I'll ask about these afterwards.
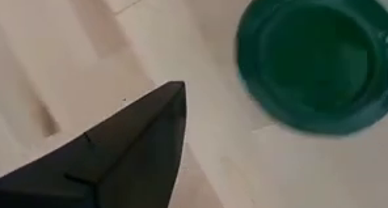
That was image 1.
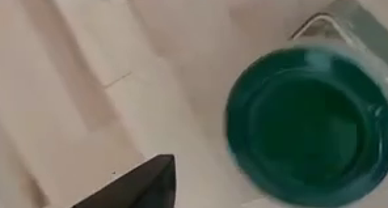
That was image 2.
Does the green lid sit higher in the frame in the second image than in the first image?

No

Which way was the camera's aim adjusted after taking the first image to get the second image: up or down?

Up

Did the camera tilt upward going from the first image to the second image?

Yes

